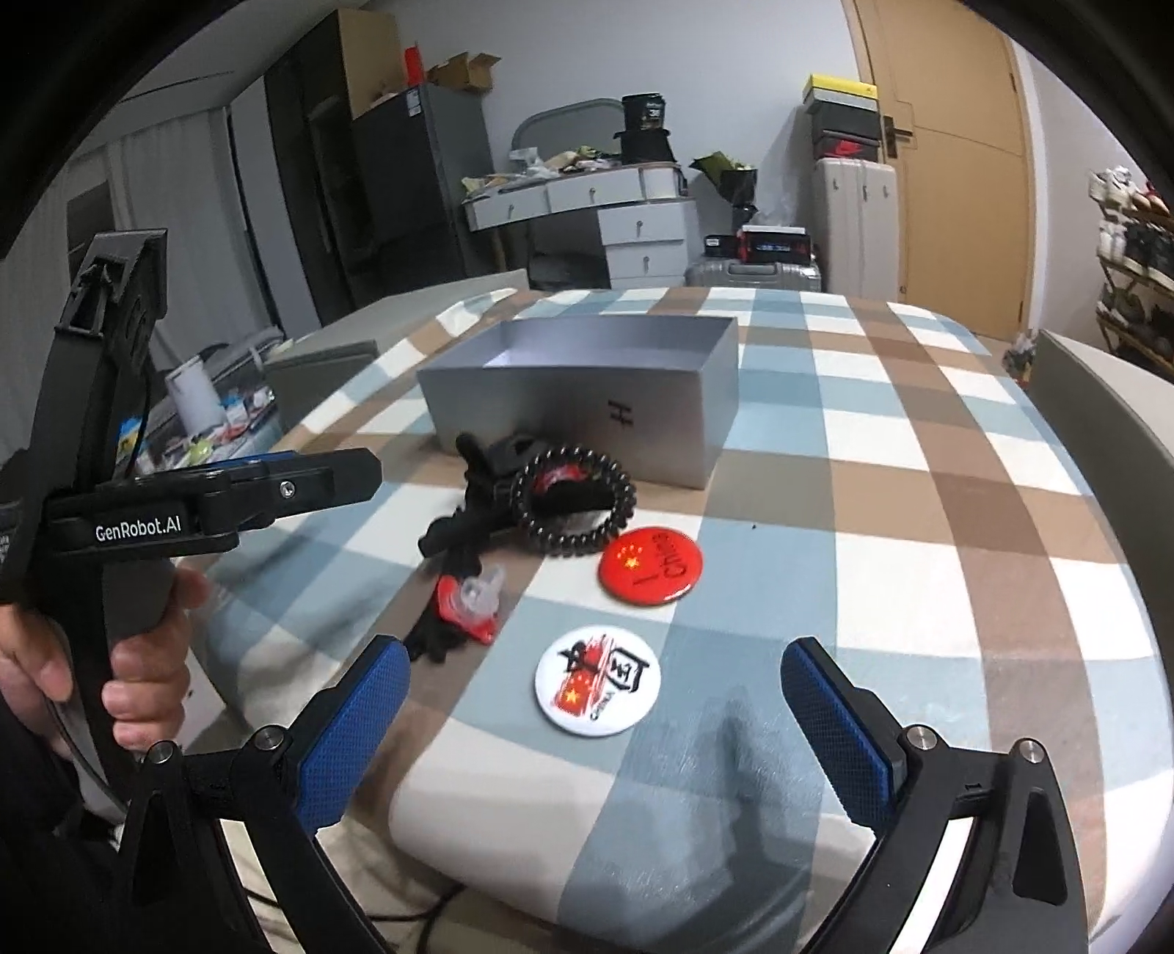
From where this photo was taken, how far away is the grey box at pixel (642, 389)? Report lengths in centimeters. 20.2 centimeters
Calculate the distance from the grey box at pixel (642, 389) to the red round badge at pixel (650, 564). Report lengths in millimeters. 80 millimeters
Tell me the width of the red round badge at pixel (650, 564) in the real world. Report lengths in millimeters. 42 millimeters
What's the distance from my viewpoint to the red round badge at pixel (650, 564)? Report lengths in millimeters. 182 millimeters
